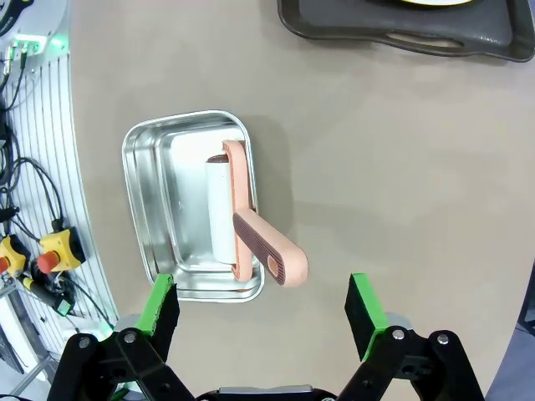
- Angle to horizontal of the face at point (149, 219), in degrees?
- 88°
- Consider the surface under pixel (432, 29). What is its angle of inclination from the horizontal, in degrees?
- 1°
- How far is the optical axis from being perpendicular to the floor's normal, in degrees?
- 74°
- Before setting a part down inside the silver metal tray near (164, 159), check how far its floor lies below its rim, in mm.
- 56mm
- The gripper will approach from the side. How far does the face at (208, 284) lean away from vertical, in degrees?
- 4°
